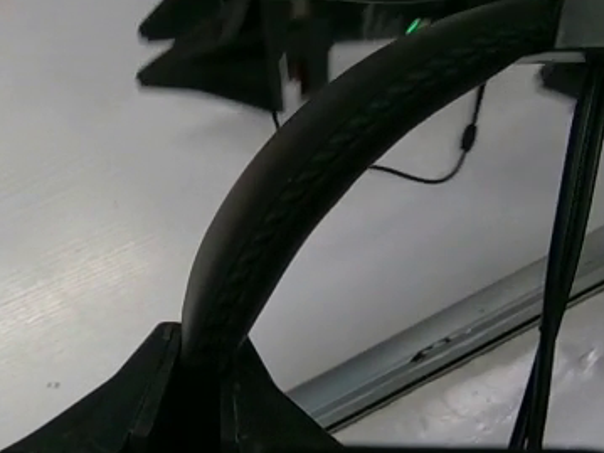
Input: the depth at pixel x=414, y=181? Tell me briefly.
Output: It's about 21 inches away.
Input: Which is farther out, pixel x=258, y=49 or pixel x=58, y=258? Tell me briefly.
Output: Pixel x=58, y=258 is further.
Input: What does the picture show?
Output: A thick black curved sleeve or tube arches over a pale surface, with black gripper-like parts, dark cables and a grey metal strip around it.
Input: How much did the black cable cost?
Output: Can't tell from the photo.
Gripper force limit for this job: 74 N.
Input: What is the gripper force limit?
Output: 74 N.
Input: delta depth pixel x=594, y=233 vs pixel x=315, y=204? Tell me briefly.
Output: About 17 inches further away.
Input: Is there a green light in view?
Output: Yes, near the top.
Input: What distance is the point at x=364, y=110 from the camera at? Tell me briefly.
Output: Somewhere near 4 inches.
